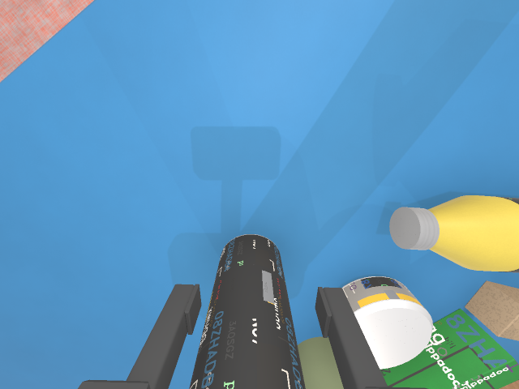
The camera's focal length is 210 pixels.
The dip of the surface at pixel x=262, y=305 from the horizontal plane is 90 degrees.
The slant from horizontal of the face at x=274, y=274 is 90 degrees.
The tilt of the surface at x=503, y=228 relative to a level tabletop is 41 degrees.
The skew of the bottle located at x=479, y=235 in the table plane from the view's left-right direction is 5 degrees.
